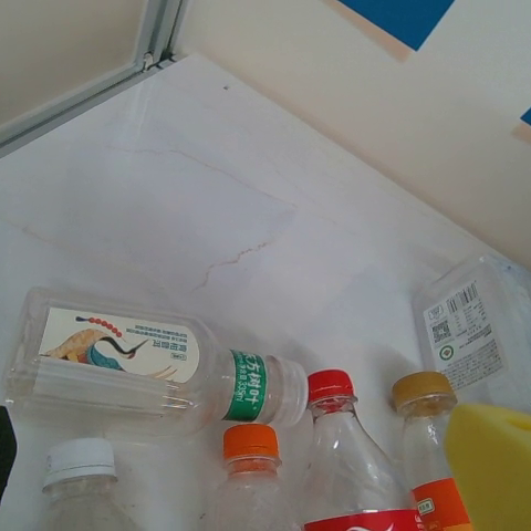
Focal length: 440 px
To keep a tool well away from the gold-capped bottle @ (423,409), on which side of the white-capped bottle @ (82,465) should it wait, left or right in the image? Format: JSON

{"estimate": "left"}

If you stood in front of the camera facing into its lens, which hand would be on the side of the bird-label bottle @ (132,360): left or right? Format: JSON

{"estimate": "right"}

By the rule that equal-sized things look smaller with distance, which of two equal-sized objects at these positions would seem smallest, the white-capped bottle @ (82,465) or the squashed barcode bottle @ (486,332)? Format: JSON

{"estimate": "the squashed barcode bottle"}

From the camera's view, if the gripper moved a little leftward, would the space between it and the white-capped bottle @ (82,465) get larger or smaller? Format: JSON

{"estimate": "smaller"}

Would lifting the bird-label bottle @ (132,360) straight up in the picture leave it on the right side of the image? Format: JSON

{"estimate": "no"}

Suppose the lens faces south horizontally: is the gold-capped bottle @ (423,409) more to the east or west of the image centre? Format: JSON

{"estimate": "west"}

